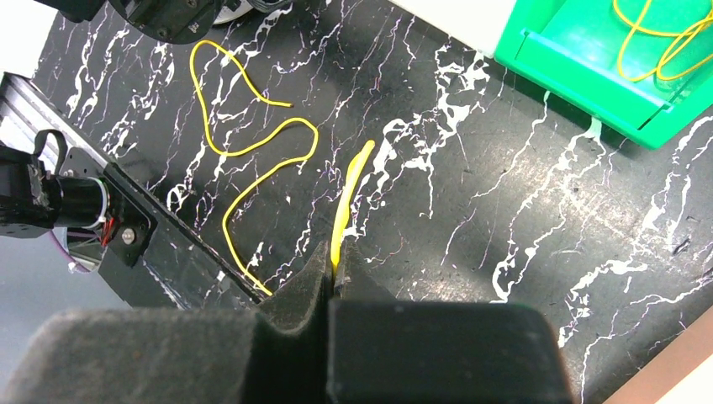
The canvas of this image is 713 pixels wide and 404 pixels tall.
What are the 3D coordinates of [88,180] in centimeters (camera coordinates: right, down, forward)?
(-33.0, -3.1, 44.4)

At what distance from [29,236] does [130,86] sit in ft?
0.693

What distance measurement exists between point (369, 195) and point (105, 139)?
38.6 centimetres

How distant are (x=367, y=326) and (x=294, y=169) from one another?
33.5 cm

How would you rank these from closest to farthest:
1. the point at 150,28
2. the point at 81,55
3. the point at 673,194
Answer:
the point at 150,28, the point at 673,194, the point at 81,55

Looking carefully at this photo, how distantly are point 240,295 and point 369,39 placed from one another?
11.15 inches

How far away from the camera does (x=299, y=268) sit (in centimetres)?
35.0

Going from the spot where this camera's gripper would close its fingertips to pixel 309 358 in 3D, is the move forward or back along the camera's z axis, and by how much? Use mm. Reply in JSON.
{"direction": "back", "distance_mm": 97}

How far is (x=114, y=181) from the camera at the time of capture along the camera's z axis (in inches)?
18.20

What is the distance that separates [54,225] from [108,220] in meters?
0.057

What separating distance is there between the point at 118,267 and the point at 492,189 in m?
0.451

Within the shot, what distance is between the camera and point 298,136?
35.8 centimetres

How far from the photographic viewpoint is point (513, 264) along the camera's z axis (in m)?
0.276

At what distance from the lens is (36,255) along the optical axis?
532 millimetres

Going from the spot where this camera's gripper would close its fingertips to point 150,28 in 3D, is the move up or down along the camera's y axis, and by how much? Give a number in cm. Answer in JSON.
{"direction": "up", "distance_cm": 11.4}

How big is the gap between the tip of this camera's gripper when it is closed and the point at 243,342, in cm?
11.6

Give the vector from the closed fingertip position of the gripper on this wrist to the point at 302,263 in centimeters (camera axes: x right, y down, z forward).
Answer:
(-4.5, 3.8, 20.0)

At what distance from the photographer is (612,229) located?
0.825 feet

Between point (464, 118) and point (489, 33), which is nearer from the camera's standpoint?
point (489, 33)

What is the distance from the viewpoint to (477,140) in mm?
291

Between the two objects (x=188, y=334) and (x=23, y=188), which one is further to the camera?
(x=23, y=188)

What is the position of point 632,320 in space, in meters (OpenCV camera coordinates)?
(0.187, 0.077, 0.244)

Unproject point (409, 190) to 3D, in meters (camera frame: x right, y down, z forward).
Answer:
(0.044, -0.013, 0.311)

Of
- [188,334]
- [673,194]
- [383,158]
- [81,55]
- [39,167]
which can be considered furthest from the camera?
[81,55]

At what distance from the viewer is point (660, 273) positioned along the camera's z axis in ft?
0.786

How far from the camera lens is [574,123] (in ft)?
0.867
